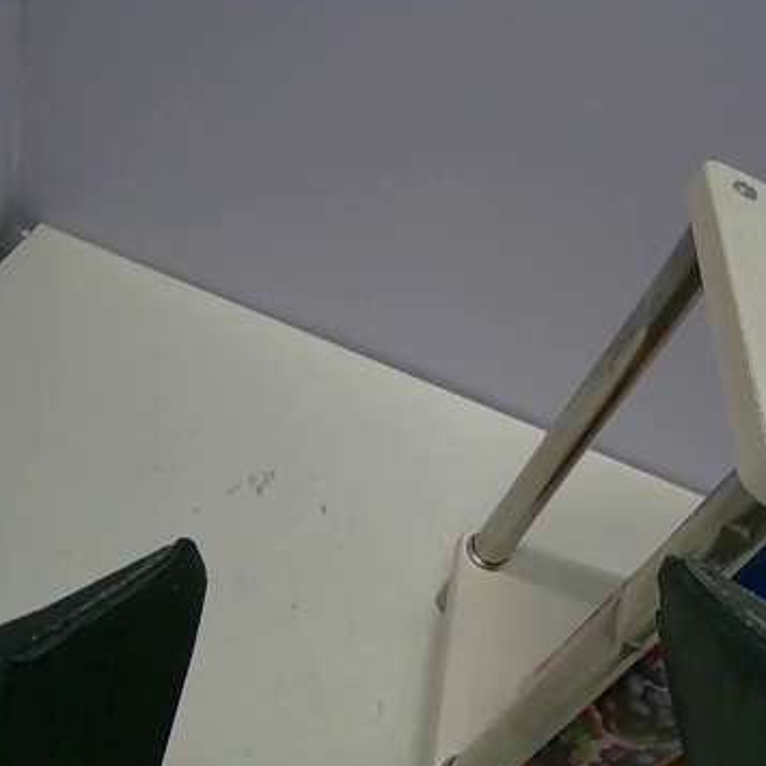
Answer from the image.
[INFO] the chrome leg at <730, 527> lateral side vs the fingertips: Right
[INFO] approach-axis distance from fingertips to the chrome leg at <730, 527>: 8.5 centimeters
